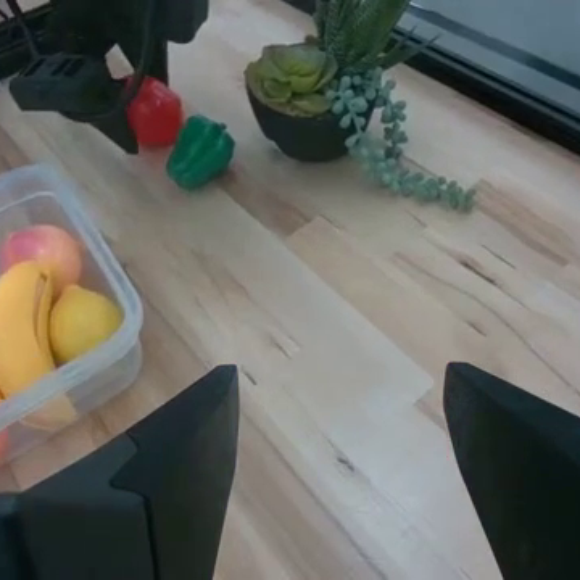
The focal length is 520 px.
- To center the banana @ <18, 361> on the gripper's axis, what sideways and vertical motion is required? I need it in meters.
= left by 0.158 / down by 0.076
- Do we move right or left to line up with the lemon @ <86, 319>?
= left
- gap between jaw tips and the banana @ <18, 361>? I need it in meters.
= 0.232
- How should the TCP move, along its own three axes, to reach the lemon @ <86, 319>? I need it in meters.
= left by 0.131 / down by 0.065 / forward by 0.181
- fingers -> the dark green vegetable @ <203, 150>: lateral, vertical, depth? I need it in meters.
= left by 0.078 / up by 0.018 / forward by 0.309
